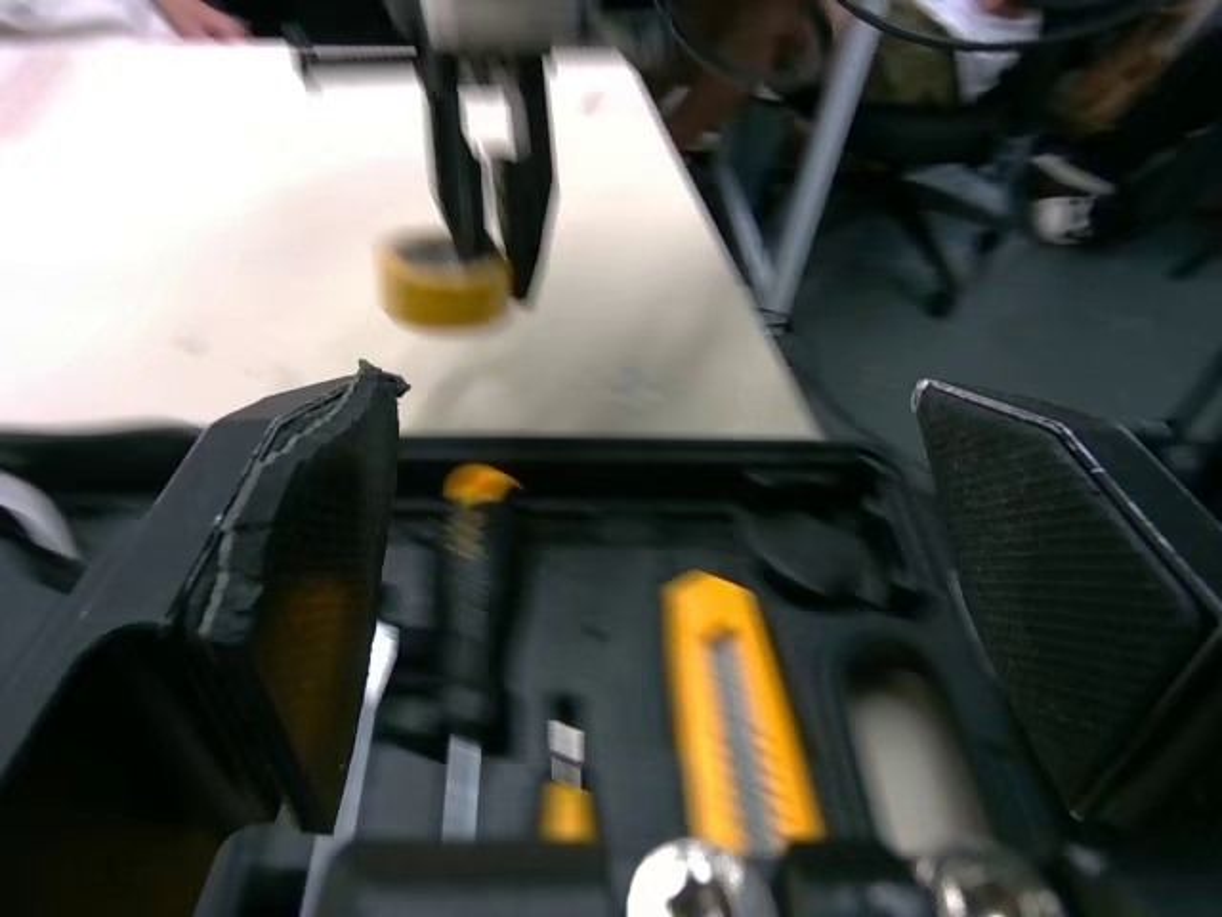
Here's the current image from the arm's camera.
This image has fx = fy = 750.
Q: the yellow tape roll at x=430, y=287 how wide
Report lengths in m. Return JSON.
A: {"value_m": 0.046}
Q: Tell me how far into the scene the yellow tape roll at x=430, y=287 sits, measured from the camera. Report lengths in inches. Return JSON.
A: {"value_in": 10.4}
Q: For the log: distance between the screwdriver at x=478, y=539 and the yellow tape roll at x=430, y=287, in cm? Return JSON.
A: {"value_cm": 9.3}
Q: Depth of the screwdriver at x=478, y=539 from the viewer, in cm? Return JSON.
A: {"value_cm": 23.4}
